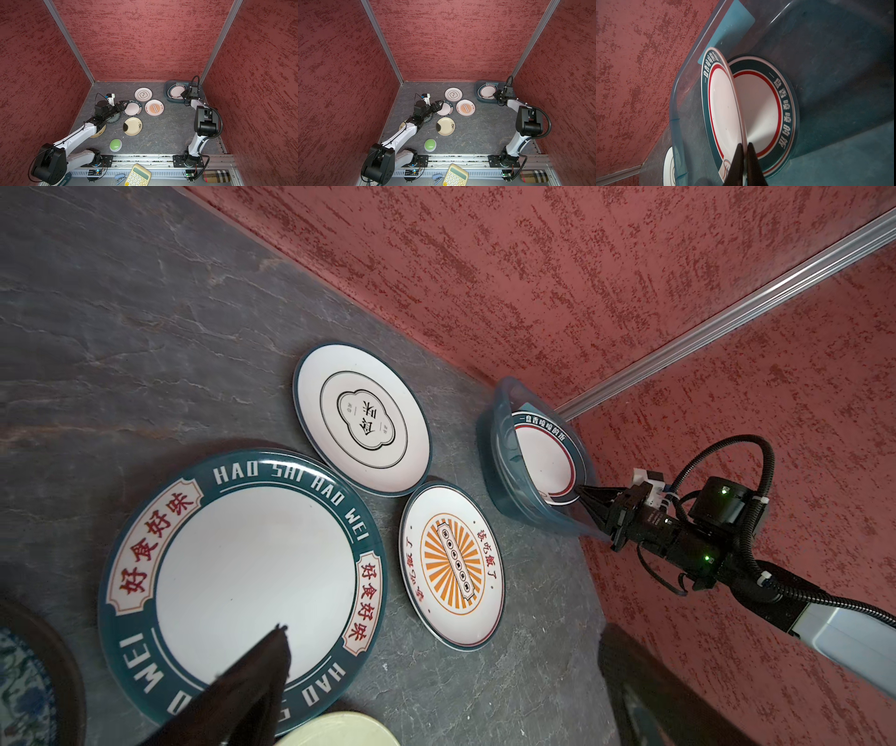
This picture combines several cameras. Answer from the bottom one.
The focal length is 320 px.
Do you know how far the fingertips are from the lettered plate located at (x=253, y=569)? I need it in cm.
18.9

